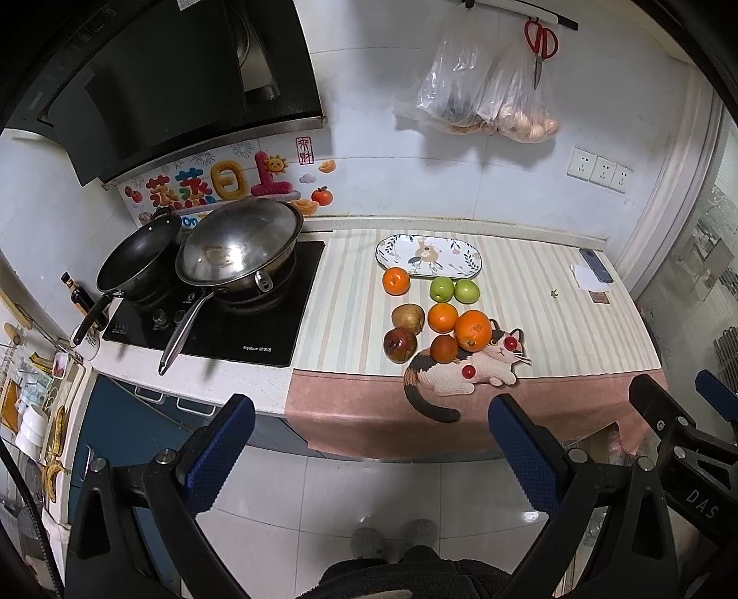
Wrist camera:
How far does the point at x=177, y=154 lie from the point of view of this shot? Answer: In camera coordinates, the point at x=177, y=154 has a depth of 50.7 cm.
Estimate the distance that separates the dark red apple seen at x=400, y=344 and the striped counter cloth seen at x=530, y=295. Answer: The Euclidean distance from the dark red apple seen at x=400, y=344 to the striped counter cloth seen at x=530, y=295 measures 37.7 cm.
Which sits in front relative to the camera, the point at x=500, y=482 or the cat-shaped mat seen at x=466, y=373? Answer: Comparing the point at x=500, y=482 and the cat-shaped mat seen at x=466, y=373, the smaller distance from the camera belongs to the cat-shaped mat seen at x=466, y=373.
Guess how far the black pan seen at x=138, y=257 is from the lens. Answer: The black pan seen at x=138, y=257 appears at a camera distance of 67.8 cm.
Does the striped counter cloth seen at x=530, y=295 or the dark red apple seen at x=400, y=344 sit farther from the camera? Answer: Looking at the striped counter cloth seen at x=530, y=295 and the dark red apple seen at x=400, y=344, the one further back is the striped counter cloth.
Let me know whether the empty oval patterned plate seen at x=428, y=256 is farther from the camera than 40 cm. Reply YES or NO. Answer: YES
